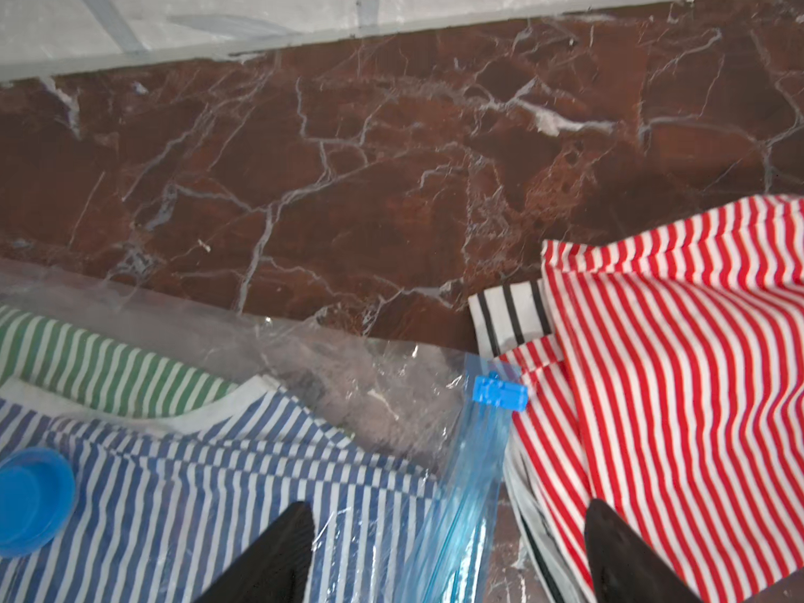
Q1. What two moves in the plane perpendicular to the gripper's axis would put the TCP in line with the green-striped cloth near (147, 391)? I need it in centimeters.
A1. 19.4 to the left, then 5.8 down

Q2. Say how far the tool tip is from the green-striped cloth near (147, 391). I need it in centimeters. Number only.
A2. 23.7

